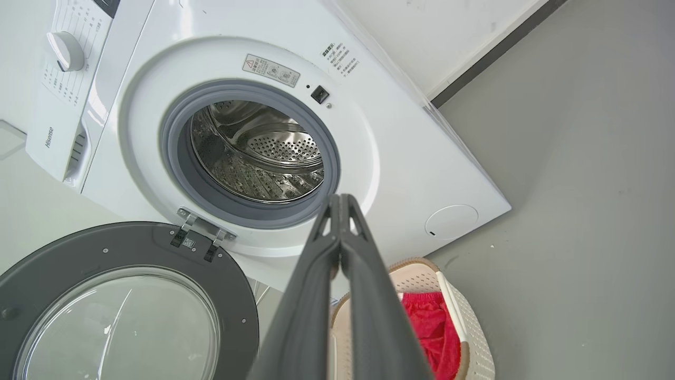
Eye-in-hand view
With the surface at <292, 111> as zero, what's the depth of the surface at <476, 19>, in meters? Number only. 0.389
For the basket at <478, 353> and the surface at <474, 57>, whose distance to the camera is larger? surface at <474, 57>
Could you tell me how far apart the surface at <474, 57> and the basket at <478, 353> really are, in meters? Number only. 0.904
At what distance from the camera does the surface at <112, 94> appear, in meters? Number only. 0.408
What distance is the surface at <372, 161> from the camera at, in meters? Number only. 0.488
Please compute the straight-line distance between the surface at <372, 161> and the surface at <292, 111>. Measure in meters. Number only. 0.167
Estimate how far from the lens the surface at <129, 99> is. Measure in meters. Number only. 0.421
